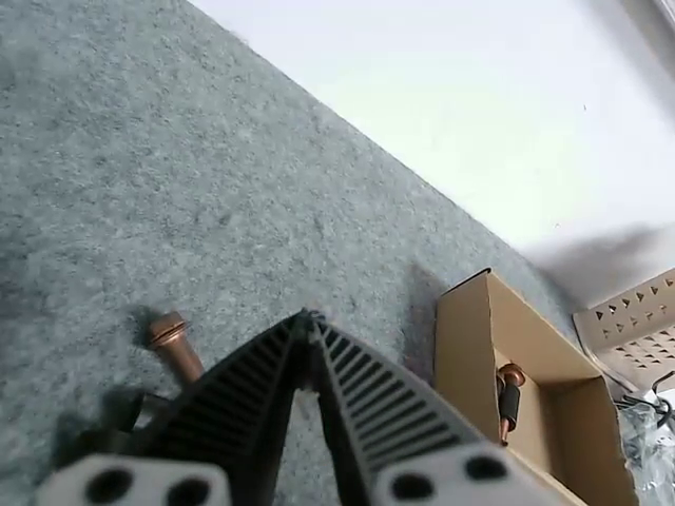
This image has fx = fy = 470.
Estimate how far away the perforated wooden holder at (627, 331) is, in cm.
56.3
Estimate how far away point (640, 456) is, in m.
0.439
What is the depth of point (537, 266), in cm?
60.3
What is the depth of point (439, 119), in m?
0.450
